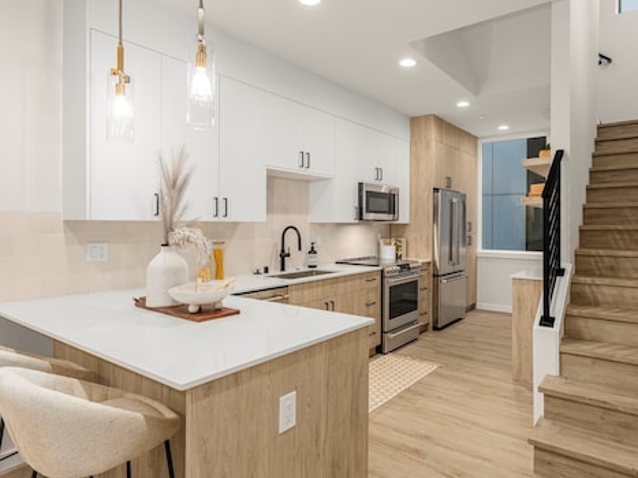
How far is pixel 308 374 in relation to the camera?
64.9 inches

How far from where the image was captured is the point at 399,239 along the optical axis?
213 inches

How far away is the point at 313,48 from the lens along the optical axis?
3.39m

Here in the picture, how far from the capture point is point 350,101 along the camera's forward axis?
4426 mm

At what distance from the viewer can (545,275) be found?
2304 mm

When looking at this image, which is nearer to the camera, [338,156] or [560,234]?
[560,234]

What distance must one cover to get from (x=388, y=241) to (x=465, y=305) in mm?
1560

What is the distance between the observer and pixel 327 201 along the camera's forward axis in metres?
4.28

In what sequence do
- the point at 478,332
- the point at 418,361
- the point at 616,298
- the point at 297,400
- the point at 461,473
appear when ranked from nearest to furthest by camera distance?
1. the point at 297,400
2. the point at 461,473
3. the point at 616,298
4. the point at 418,361
5. the point at 478,332

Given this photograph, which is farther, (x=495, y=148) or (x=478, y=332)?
(x=495, y=148)

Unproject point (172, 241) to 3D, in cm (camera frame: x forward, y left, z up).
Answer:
(212, 69, -1)

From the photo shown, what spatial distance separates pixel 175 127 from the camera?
2884mm

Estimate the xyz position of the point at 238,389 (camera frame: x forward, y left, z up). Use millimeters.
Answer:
(1429, 255, -489)

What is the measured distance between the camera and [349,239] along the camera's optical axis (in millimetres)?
5013

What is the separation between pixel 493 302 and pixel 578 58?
13.1 feet

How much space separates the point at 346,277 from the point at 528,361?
169 centimetres

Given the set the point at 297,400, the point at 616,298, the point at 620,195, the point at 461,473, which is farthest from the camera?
the point at 620,195

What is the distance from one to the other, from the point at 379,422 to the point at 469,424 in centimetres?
60

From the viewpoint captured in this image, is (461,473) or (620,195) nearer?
(461,473)

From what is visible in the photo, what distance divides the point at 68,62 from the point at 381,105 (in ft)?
10.5

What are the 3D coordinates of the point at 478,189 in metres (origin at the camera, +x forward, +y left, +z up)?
(6.59, -2.57, 0.80)

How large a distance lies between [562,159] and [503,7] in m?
1.07

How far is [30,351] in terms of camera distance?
2.63m
